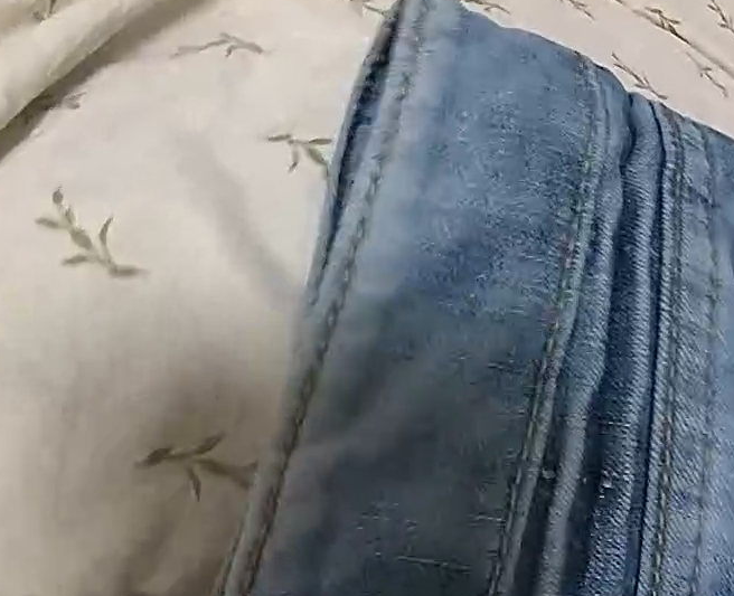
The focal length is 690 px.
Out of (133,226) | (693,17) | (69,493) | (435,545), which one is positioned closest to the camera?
(435,545)

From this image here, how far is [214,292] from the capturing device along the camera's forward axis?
0.143m

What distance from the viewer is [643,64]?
255 millimetres

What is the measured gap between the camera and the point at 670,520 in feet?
0.331

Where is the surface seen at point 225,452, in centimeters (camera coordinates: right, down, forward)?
(-2.8, 2.9, 12.9)

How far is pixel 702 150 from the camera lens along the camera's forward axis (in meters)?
0.136

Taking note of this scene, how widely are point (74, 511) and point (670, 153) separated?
0.139m

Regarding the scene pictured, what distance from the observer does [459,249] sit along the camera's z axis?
11.3 cm

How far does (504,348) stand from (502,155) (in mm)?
37

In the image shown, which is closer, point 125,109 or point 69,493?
point 69,493

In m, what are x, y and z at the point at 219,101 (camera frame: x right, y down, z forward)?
(-0.037, -0.052, 0.170)

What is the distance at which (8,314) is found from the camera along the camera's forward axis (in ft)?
0.411

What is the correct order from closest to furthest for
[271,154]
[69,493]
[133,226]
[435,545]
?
[435,545], [69,493], [133,226], [271,154]

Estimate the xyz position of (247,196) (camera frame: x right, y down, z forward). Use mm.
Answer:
(-27, -24, 157)

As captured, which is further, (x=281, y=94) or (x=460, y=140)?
(x=281, y=94)

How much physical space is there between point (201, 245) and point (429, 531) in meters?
0.082

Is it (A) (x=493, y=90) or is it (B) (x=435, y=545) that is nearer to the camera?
(B) (x=435, y=545)

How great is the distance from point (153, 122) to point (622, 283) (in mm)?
113

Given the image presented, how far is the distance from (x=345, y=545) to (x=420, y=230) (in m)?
0.051

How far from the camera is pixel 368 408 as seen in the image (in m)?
0.103

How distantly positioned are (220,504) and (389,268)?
56 millimetres

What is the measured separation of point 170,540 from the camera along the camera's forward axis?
11.8 centimetres

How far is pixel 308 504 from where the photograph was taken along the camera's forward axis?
9.7cm
